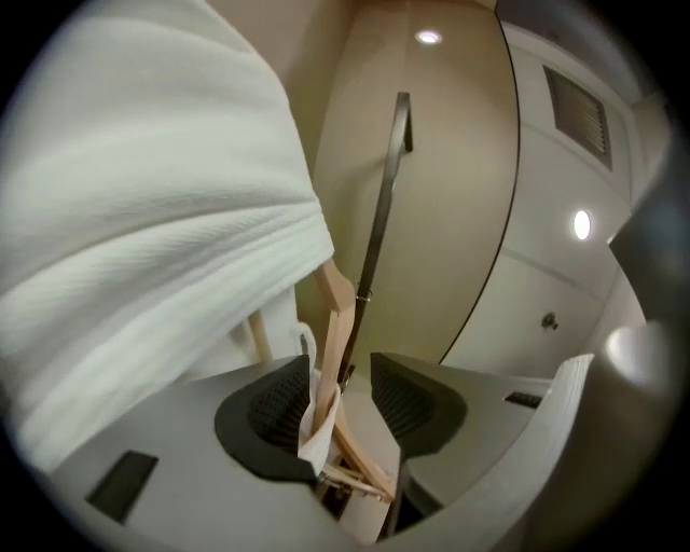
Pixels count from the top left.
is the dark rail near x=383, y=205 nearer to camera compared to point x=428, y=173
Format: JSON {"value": true}
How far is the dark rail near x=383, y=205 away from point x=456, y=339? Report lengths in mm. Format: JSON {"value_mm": 478}
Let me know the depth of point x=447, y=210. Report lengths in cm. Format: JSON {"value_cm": 35.6}
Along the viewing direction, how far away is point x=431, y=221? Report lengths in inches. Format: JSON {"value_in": 15.0}
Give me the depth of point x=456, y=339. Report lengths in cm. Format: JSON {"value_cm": 43.7}
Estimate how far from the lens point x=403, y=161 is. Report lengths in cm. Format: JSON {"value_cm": 36.0}
